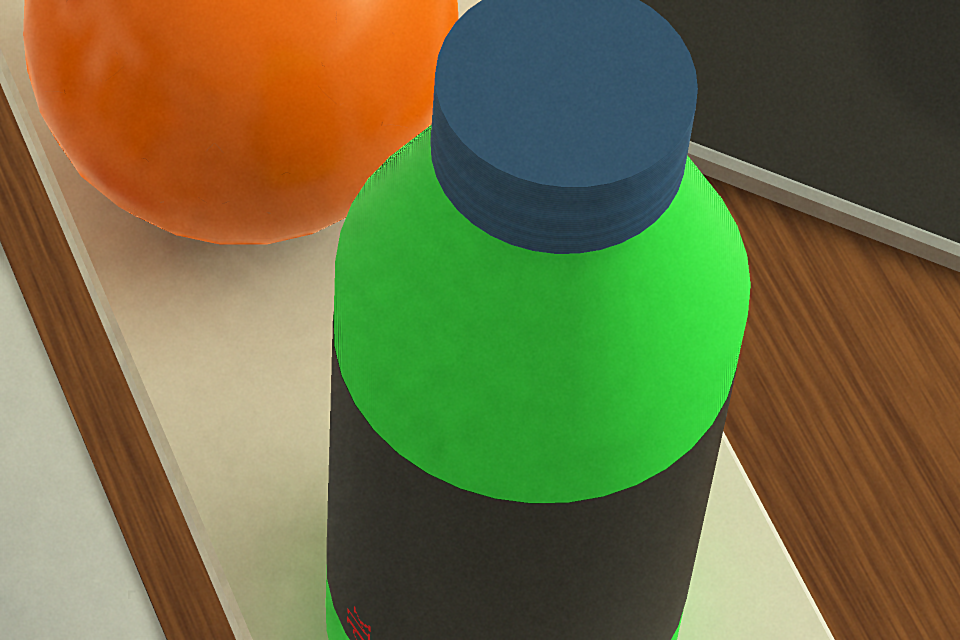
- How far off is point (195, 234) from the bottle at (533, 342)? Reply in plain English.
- distance from the bottle at (533, 342) to point (195, 234) is roughly 0.118 m
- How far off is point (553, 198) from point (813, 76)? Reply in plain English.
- distance from point (813, 76) to point (553, 198) is roughly 0.332 m
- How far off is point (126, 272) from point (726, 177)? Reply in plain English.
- distance from point (726, 177) to point (126, 272) is roughly 0.204 m
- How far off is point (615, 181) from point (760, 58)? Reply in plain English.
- distance from point (760, 58) to point (615, 181) is roughly 0.332 m
